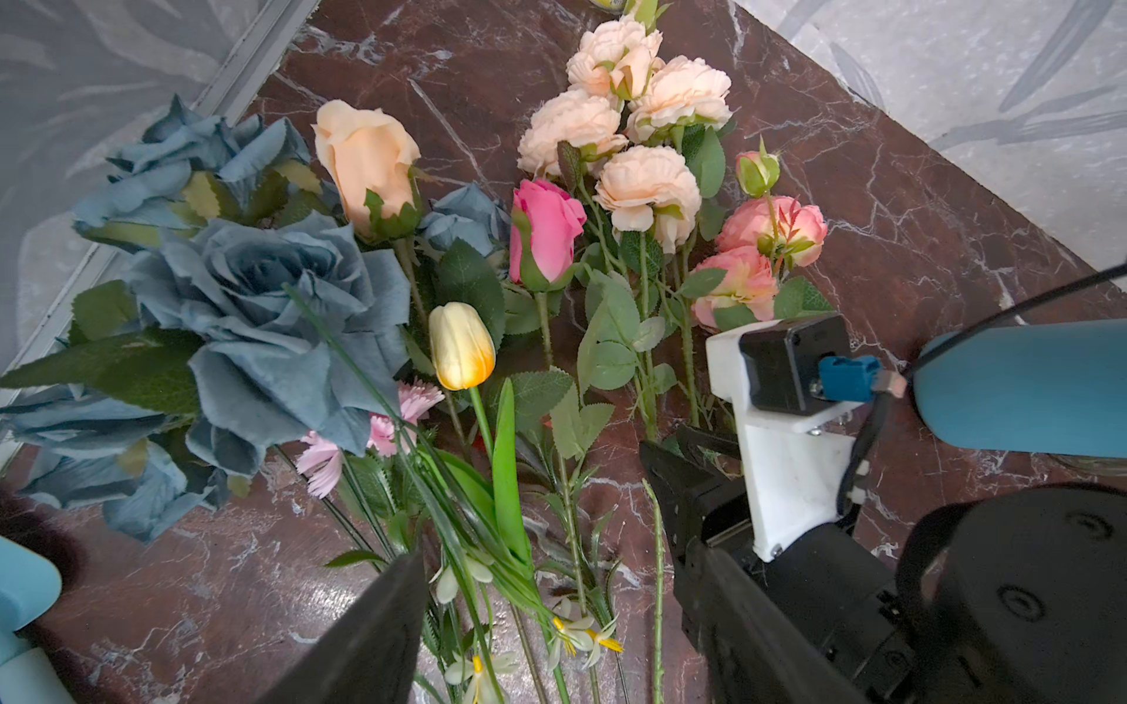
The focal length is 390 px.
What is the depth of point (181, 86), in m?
0.288
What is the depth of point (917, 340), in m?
0.380
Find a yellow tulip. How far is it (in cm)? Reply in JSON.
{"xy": [464, 355], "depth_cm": 20.2}
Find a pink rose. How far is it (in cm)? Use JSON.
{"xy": [557, 216], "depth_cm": 21.9}
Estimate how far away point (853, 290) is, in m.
0.368
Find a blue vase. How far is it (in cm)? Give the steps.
Position in the image: (1027, 389)
Opposite edges: (1019, 326), (1019, 450)
Apparent size = 450 − 326 = 124 px
Actual size ≈ 9.2 cm
Depth = focal length × actual size / apparent size = 390 × 9.2 / 124 = 28.9 cm
